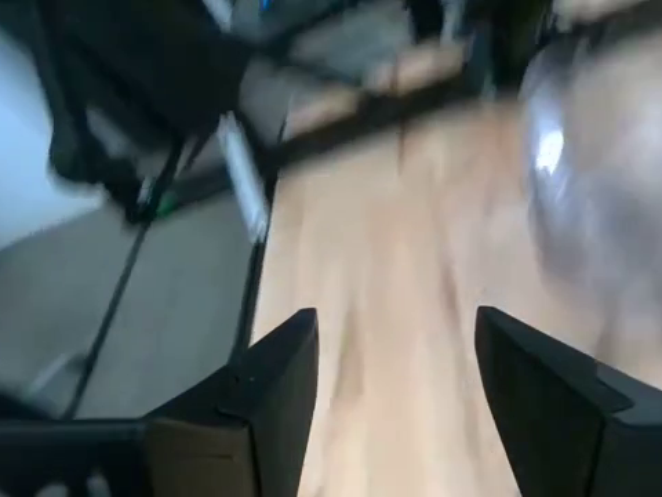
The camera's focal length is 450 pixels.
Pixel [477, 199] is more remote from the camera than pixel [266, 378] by 399 millimetres.
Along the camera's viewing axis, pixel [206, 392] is 66 millimetres out.
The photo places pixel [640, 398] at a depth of 60 millimetres.
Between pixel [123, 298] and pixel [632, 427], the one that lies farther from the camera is pixel [123, 298].
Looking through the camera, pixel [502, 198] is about 452 millimetres away.
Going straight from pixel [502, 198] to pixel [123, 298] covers 2207 millimetres.
